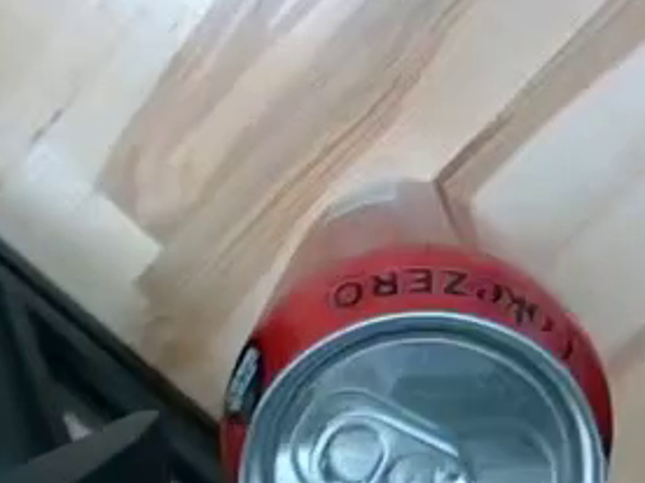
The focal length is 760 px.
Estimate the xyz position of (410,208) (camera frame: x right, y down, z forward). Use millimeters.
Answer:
(22, -8, 191)

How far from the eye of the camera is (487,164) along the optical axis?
0.731ft

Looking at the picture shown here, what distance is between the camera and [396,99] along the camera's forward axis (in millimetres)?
221

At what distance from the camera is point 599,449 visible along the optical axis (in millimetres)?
108

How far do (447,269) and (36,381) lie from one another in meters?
0.126

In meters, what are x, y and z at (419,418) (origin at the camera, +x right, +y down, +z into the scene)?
(0.014, 0.026, 0.110)

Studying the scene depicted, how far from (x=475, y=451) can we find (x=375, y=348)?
0.073 feet

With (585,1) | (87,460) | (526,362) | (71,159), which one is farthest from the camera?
(71,159)

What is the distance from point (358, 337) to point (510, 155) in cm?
12.9

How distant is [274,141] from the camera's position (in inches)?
8.92

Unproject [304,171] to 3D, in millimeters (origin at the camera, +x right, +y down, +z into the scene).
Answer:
(-5, -20, 228)

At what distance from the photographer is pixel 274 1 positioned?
8.57 inches

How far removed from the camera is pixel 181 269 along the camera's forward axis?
238mm

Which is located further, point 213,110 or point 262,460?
point 213,110

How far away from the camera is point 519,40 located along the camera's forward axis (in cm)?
21.4

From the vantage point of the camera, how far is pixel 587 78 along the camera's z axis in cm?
21.5

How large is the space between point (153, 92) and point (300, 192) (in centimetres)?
5.1

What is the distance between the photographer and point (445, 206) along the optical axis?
21.8 centimetres

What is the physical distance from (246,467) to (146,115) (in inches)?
5.54

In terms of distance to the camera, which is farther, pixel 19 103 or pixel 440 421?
pixel 19 103

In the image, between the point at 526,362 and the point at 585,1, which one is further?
the point at 585,1

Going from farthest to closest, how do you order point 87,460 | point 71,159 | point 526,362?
point 71,159 → point 526,362 → point 87,460

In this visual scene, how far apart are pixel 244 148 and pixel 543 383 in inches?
5.54
